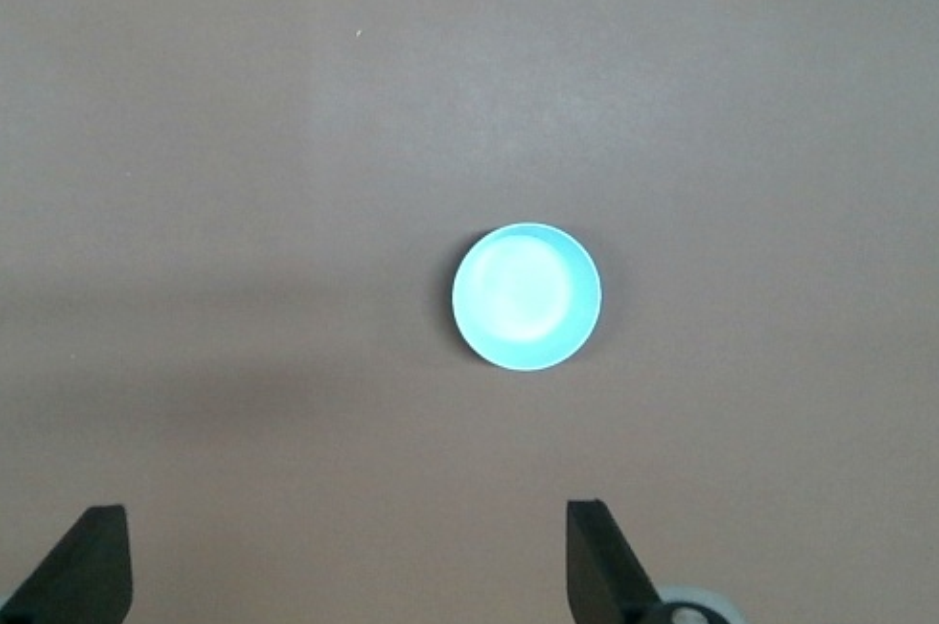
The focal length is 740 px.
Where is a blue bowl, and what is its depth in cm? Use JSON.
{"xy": [526, 295], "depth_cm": 63.6}
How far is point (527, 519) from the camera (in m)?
0.662
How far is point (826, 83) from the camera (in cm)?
62.4
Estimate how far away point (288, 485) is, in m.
0.659
